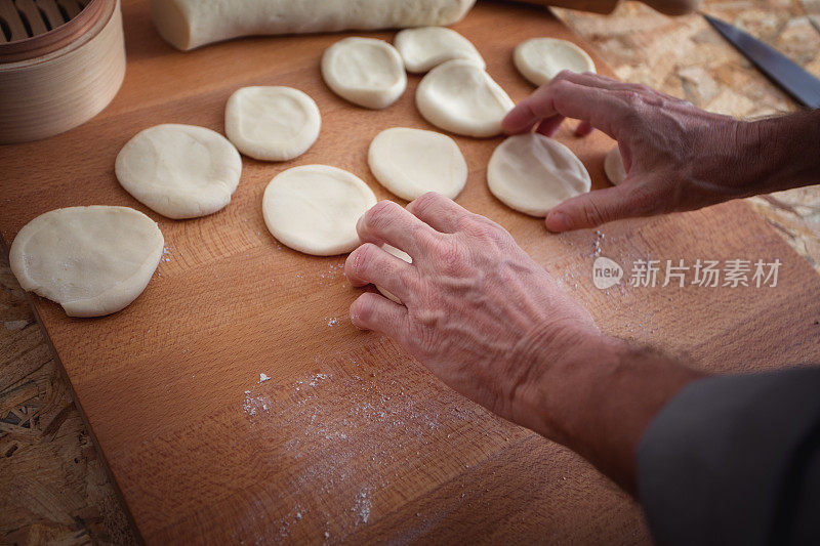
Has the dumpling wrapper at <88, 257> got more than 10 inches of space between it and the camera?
yes
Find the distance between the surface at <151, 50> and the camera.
22.3 inches
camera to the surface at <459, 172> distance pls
21.2 inches
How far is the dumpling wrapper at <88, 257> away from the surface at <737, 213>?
16.6 inches
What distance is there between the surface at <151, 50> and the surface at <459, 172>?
9.2 inches
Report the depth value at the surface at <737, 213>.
22.2 inches
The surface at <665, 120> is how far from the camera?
20.1 inches
